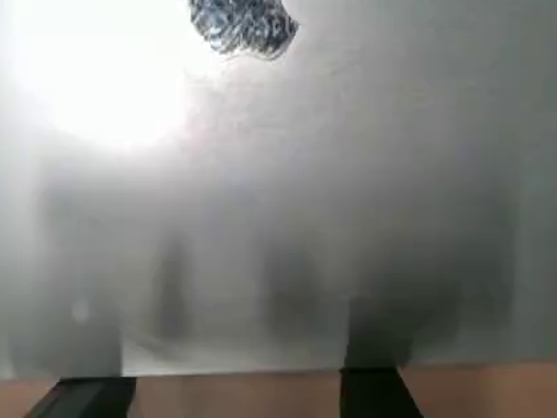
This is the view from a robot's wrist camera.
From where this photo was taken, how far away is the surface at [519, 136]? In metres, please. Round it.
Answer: Looks like 0.12m.
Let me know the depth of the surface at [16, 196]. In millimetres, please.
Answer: Approximately 122mm.
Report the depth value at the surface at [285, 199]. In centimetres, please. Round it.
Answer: Around 12cm.
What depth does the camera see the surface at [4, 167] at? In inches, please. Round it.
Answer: Around 5in.
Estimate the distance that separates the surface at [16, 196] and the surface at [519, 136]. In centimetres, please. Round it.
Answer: My estimate is 12cm.
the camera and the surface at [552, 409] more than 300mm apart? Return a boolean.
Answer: false
